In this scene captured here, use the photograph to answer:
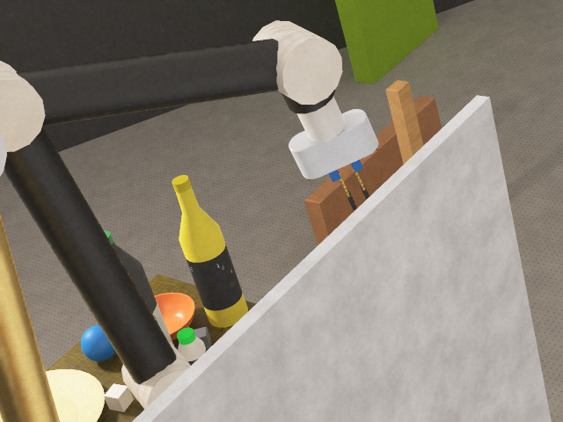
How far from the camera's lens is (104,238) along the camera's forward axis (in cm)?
176.2

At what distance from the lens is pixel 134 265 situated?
1983 millimetres

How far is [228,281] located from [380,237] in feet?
2.414

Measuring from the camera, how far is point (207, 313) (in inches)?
86.70

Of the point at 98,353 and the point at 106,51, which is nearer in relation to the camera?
the point at 98,353

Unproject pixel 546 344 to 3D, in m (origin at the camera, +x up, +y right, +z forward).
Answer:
(-0.336, 0.669, 3.022)

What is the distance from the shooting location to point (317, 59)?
69.12 inches

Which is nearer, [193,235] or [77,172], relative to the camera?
[193,235]

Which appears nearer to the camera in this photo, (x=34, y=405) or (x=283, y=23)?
(x=34, y=405)

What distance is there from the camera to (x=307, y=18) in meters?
4.698

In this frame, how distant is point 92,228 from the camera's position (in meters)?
1.737

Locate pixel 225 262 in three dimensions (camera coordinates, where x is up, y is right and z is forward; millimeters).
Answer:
(-92, -100, 2142)

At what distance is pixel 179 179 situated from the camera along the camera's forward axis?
2.074 meters

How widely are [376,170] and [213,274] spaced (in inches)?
58.67

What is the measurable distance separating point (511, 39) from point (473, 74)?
0.891 feet

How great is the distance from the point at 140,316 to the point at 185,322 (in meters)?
0.409

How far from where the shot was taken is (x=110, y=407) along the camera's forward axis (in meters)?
2.079
